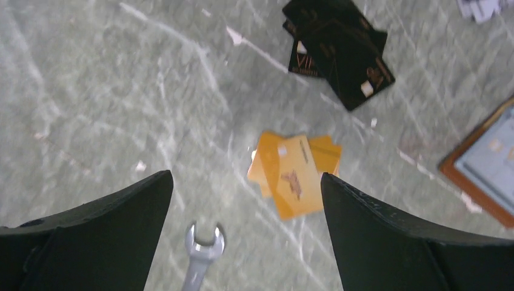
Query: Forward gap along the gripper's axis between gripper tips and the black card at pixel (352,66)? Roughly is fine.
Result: 14 centimetres
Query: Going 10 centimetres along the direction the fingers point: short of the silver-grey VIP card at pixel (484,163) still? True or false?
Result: false
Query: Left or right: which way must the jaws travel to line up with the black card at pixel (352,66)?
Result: right
